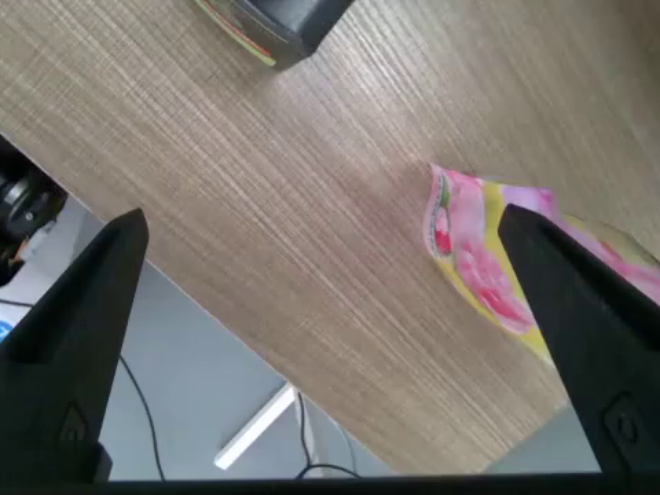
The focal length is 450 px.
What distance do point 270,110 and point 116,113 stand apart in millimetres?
80

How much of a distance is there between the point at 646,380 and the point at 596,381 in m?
0.015

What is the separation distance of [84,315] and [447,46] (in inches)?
9.01

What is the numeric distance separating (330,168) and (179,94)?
8.9 centimetres

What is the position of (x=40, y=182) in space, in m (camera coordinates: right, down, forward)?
(-0.510, -0.115, 0.741)

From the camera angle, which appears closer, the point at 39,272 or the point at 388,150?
the point at 388,150

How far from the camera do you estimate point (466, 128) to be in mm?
260

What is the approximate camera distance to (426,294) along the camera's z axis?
290 millimetres

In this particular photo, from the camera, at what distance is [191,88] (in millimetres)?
224

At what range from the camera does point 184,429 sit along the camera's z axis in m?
1.235

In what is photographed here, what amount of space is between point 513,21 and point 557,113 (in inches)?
2.30

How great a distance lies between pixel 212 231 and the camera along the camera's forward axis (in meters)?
0.250

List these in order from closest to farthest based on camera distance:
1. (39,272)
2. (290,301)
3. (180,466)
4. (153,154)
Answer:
(153,154), (290,301), (39,272), (180,466)

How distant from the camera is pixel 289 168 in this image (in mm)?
247

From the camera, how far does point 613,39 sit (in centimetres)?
26.2

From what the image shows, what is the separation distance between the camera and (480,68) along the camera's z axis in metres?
0.251

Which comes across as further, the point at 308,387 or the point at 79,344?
the point at 308,387

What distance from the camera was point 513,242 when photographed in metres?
0.123

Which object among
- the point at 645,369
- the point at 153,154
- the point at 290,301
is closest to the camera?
the point at 645,369

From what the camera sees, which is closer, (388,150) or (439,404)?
(388,150)

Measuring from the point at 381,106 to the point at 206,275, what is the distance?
0.137 m

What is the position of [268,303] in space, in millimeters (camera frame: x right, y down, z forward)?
(-38, 34, 271)

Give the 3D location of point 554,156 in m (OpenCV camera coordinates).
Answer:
(0.131, -0.054, 0.277)
